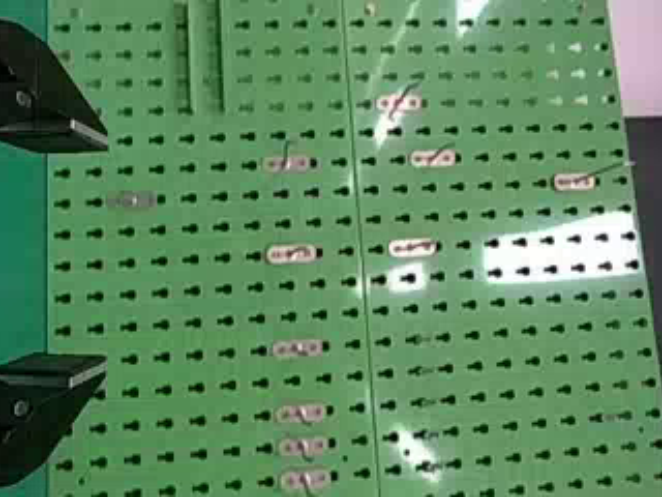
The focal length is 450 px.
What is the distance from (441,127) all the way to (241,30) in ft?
1.24

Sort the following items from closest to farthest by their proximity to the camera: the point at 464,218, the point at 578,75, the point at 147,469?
the point at 147,469 < the point at 464,218 < the point at 578,75

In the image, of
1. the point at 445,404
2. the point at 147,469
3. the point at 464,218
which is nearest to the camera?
the point at 147,469

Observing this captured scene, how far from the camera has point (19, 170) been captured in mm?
662

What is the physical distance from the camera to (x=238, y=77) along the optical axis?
73.4 centimetres

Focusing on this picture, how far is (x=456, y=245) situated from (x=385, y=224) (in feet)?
0.40

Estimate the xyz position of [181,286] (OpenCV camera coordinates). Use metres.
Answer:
(-0.233, 0.059, 0.677)

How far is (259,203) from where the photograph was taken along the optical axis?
28.06 inches

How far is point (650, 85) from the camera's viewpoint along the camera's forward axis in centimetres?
145.5

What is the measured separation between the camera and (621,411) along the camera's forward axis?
0.76 meters

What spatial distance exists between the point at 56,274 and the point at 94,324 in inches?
3.80

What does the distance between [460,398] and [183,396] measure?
43.2cm

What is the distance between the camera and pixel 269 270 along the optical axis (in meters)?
0.70

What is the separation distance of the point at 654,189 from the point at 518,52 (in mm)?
1208

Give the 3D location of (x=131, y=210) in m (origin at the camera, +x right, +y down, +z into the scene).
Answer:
(-0.315, -0.061, 0.681)

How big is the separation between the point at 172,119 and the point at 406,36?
0.42 m

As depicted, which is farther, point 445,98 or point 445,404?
point 445,98

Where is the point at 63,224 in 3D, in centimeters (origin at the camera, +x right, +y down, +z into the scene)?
(-41.7, -3.7, 66.3)

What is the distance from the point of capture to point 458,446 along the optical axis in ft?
2.34

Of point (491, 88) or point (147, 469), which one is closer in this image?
point (147, 469)

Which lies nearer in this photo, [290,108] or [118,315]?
[118,315]

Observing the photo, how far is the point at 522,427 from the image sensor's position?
0.73m

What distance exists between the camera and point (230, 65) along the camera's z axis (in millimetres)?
732
